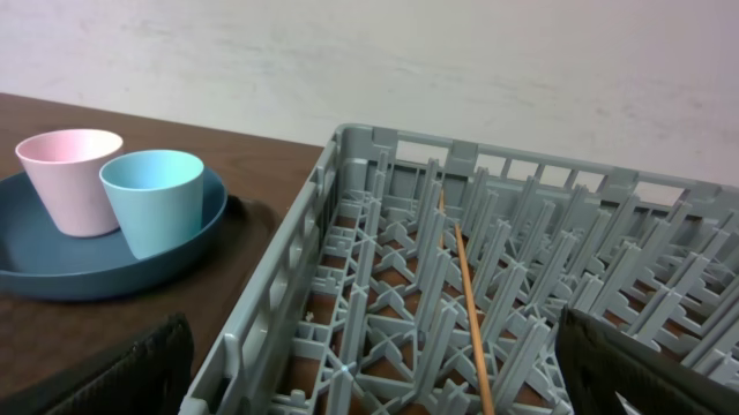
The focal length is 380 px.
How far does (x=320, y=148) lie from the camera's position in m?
0.614

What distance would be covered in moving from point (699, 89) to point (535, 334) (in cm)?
52.1

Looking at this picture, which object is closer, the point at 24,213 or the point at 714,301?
the point at 24,213

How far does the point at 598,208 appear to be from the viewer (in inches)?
16.80

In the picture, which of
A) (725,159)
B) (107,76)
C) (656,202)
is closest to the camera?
(656,202)

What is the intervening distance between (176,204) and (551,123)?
0.512 metres

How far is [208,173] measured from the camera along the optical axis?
14.59 inches

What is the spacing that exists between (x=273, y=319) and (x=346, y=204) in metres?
0.235

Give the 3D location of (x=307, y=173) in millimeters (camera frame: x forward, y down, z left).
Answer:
(534, -46, 83)

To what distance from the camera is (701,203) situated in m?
0.419

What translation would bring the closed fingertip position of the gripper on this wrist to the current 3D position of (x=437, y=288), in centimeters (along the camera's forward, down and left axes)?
(18.5, 2.7, -5.3)

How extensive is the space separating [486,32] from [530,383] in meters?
0.438

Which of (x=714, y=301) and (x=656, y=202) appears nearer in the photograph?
(x=714, y=301)

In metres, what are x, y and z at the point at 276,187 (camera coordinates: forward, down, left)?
(0.488, -0.024, 0.116)

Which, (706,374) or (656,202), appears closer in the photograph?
(706,374)

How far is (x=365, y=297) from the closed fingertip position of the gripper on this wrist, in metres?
0.129

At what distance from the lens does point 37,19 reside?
57.8cm

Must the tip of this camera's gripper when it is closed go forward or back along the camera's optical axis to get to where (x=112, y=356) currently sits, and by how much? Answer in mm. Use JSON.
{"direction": "back", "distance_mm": 25}

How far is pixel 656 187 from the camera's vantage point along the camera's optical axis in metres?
0.468

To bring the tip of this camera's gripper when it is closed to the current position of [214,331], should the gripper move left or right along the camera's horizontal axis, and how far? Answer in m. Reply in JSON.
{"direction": "left", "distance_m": 0.115}

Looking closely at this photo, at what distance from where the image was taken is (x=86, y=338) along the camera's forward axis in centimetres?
26.4

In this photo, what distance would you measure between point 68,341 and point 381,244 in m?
0.267

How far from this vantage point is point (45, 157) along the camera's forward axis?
32.6 centimetres

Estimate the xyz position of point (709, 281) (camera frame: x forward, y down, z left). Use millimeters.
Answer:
(401, 82, -371)

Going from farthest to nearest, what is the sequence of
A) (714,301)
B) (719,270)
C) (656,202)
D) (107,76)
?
(107,76) > (656,202) > (719,270) > (714,301)

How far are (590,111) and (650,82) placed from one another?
0.079 meters

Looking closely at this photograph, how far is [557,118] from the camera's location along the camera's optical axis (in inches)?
21.60
